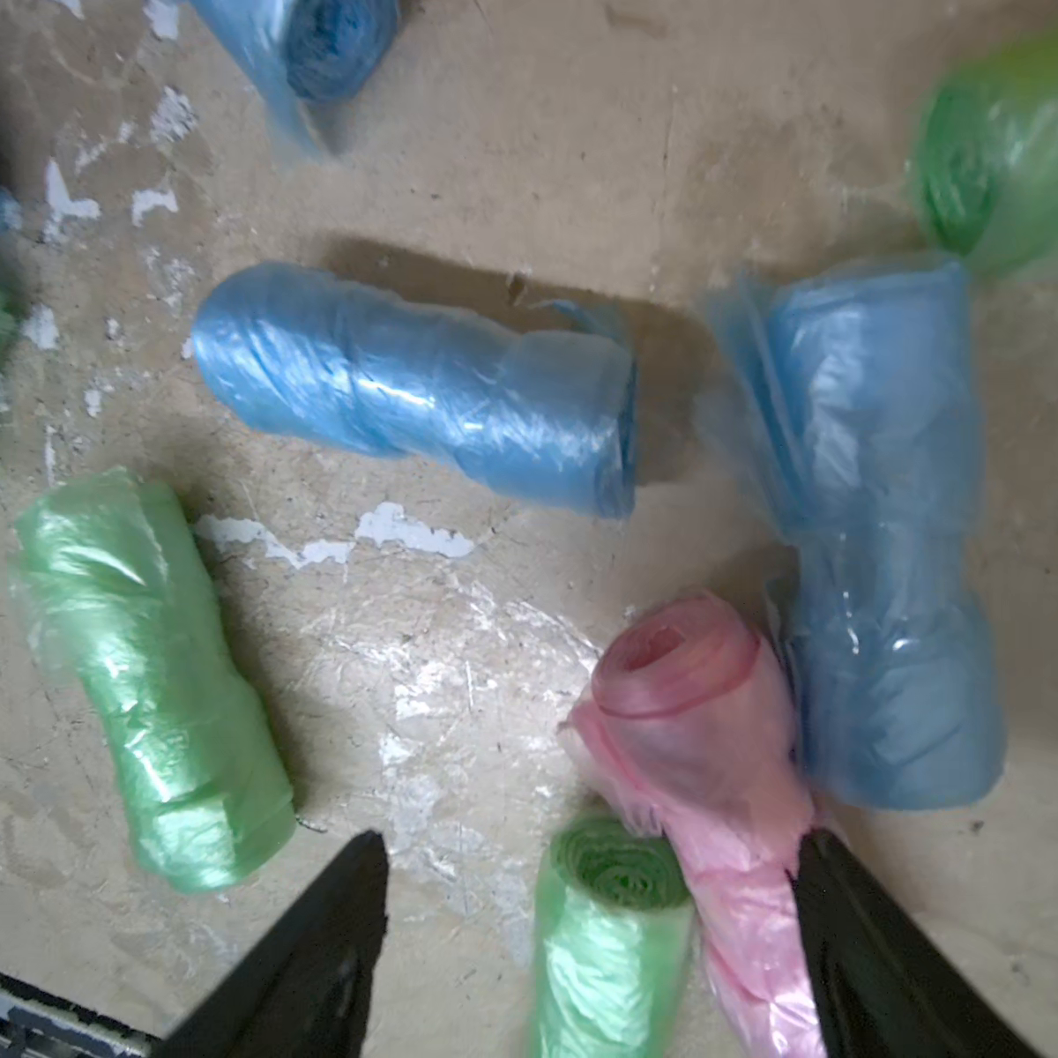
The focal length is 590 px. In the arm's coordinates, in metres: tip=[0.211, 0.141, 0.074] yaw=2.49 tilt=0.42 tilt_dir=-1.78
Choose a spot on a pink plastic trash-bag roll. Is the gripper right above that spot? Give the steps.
Pink plastic trash-bag roll: pixel (683, 725)
Spot straight below the gripper: (620, 767)
Offset right in the picture: about 0.013 m
Offset up in the picture: about 0.013 m
Picture right, in the arm's axes = (cos(yaw), sin(yaw)) = (cos(2.49), sin(2.49)) = (-0.795, 0.606)
Picture up, in the arm's axes = (-sin(yaw), cos(yaw)) = (-0.606, -0.795)
Move = offset right * picture right + offset up * picture up = 0.013 * (-0.795, 0.606) + 0.013 * (-0.606, -0.795) = (-0.018, -0.002) m
New position = tip + move = (0.211, 0.141) + (-0.018, -0.002) = (0.193, 0.139) m
Length of the move = sqrt((-0.018)^2 + (-0.002)^2) = 0.018 m
Lined up (within 0.02 m)? 0.018 < 0.02, so yes
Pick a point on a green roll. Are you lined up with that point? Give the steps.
Green roll: pixel (113, 589)
Spot straight below the gripper: (620, 767)
Offset right in the picture: about -0.132 m
Offset up in the picture: about 0.030 m
Picture right, in the arm's axes = (cos(yaw), sin(yaw)) = (cos(2.49), sin(2.49)) = (-0.795, 0.606)
Picture up, in the arm's axes = (-sin(yaw), cos(yaw)) = (-0.606, -0.795)
Move = offset right * picture right + offset up * picture up = -0.132 * (-0.795, 0.606) + 0.030 * (-0.606, -0.795) = (0.087, -0.104) m
New position = tip + move = (0.211, 0.141) + (0.087, -0.104) = (0.298, 0.037) m
Length of the move = sqrt(0.087^2 + (-0.104)^2) = 0.136 m
Lined up (within 0.02 m)? 0.136 >= 0.02, so no
